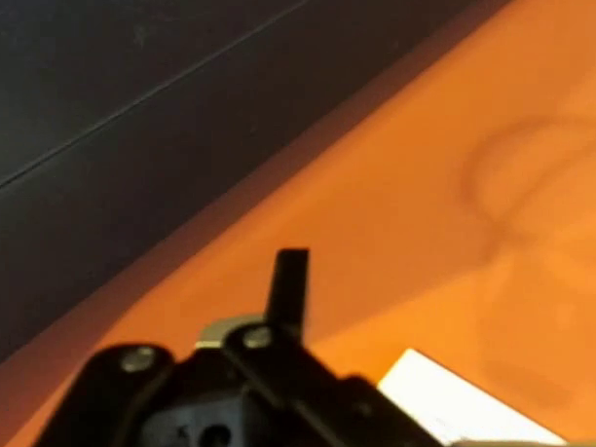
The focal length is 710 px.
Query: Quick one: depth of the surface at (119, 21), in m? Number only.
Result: 0.299
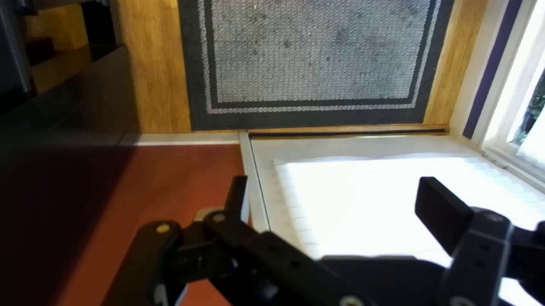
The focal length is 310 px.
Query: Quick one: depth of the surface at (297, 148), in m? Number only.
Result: 1.415
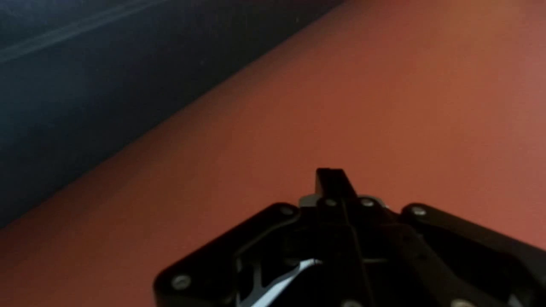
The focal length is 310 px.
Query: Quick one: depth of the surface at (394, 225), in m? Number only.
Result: 0.105
